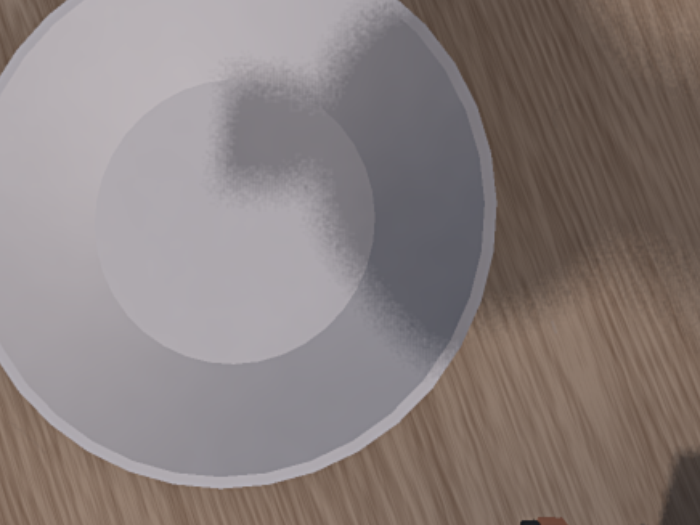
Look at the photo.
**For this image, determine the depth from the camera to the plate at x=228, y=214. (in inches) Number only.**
10.1

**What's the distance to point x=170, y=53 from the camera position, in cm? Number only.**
25.8

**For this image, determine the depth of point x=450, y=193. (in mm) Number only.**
240

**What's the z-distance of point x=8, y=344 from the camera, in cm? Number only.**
24.4

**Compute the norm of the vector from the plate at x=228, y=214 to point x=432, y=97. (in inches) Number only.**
2.6

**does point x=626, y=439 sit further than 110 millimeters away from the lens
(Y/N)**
Y

